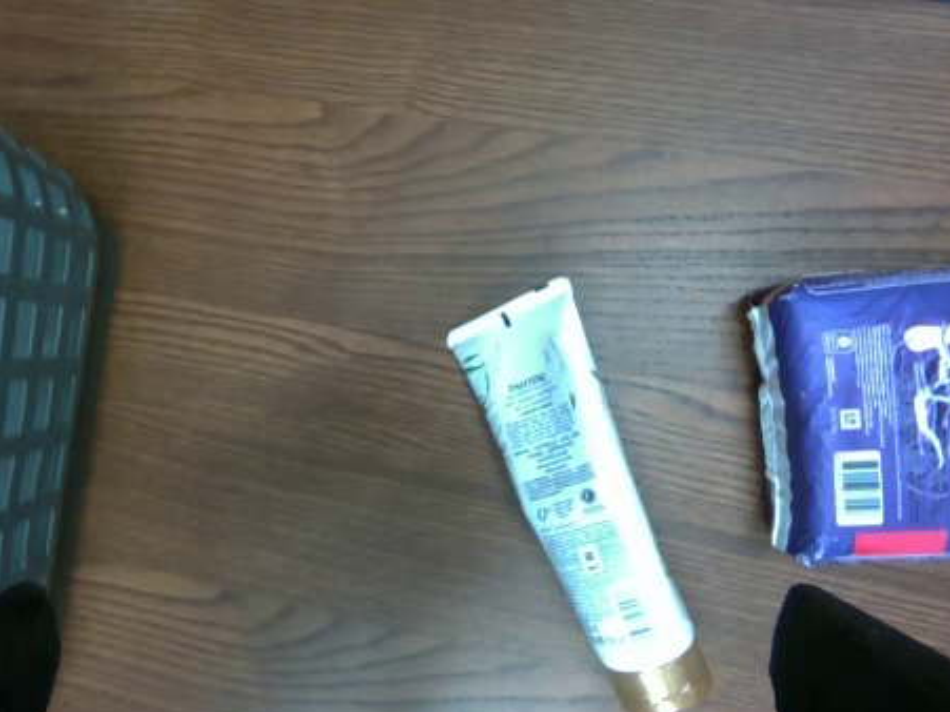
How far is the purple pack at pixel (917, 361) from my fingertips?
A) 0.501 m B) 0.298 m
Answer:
B
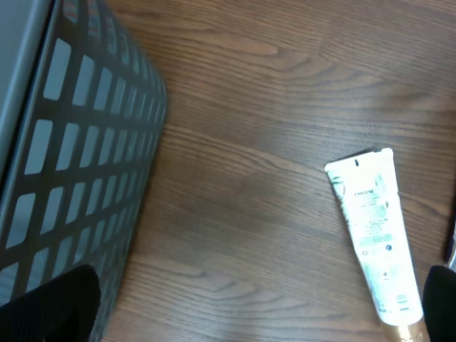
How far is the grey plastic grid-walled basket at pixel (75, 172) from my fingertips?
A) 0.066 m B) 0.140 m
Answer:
B
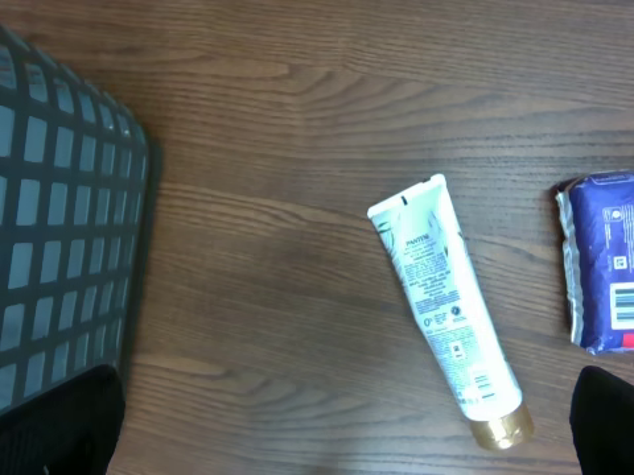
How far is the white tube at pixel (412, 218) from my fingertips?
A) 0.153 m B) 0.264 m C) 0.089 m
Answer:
B
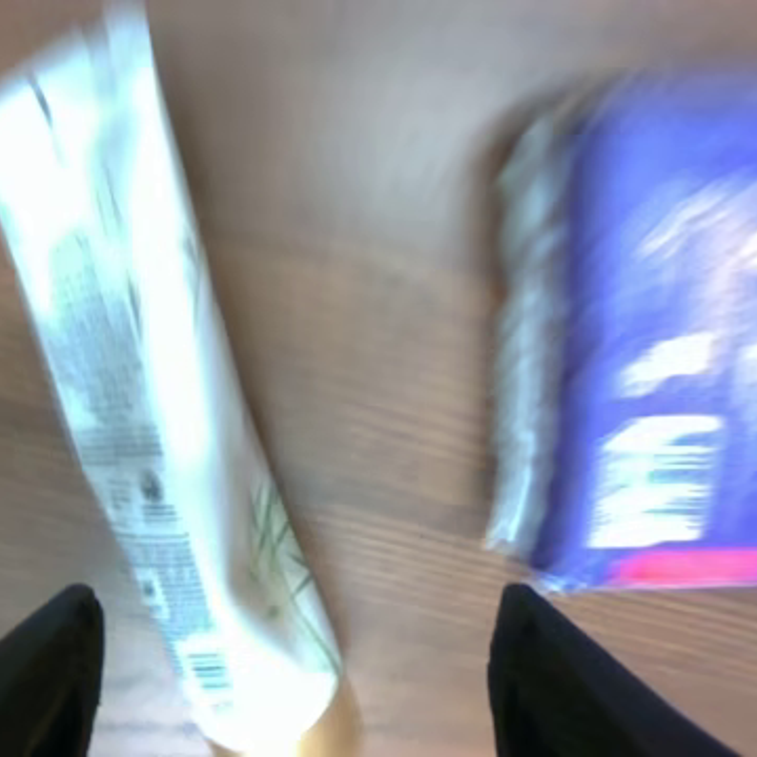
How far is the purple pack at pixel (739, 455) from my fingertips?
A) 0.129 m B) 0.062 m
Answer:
A
